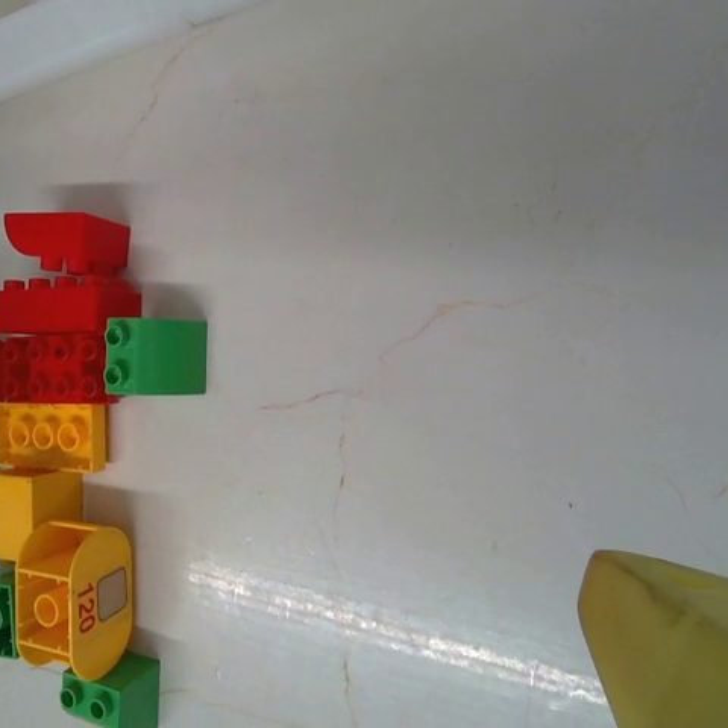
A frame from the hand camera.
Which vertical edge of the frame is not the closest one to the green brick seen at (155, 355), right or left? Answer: Right
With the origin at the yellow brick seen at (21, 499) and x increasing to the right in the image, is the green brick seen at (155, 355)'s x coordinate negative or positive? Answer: Positive
